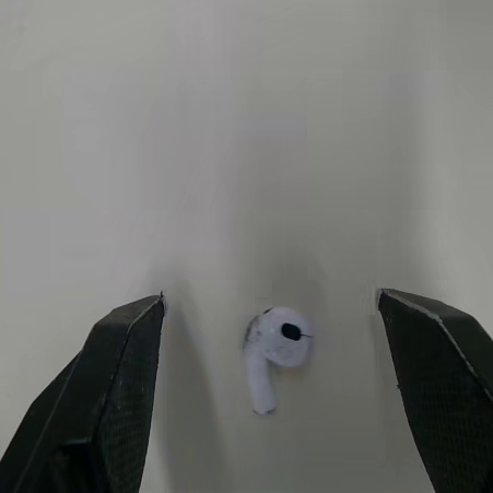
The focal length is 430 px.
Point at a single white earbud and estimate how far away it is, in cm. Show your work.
Pixel: (272, 342)
Endpoints: (249, 386), (296, 311)
Span in pixels = √((296 - 249)² + (386 - 311)²) = 89 px
Actual span ≈ 2.2 cm
Depth = focal length × actual span / span in pixels = 430 × 2.2 / 89 = 10.6 cm
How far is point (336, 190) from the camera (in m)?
0.106
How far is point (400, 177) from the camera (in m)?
0.107
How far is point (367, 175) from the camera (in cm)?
10.7
